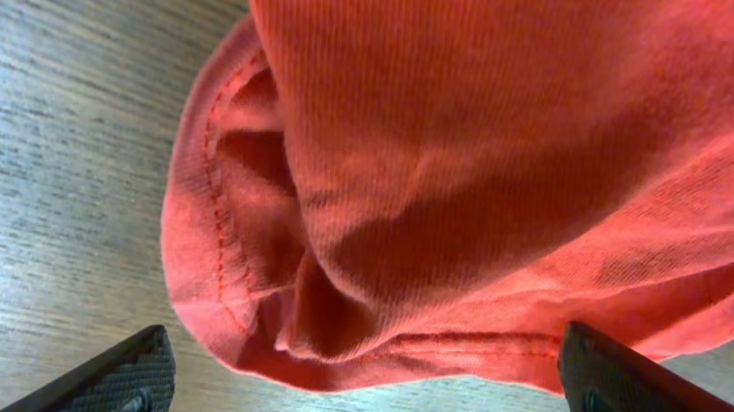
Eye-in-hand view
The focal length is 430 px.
Say which is more distant from the camera: pixel (518,301) or pixel (193,163).
pixel (518,301)
How far apart are pixel (254,411) and pixel (518,301) in real space, point to point?
about 9.2cm
Where along the depth axis is pixel (668,292), counting from the camera?
about 11.4cm
Let me know the depth of pixel (644,271).
about 10.4cm
Is pixel (640,380) nearer the camera than pixel (57,332) is? (yes/no)
yes
Find the distance between pixel (254,411) and the camera.
about 14.2cm
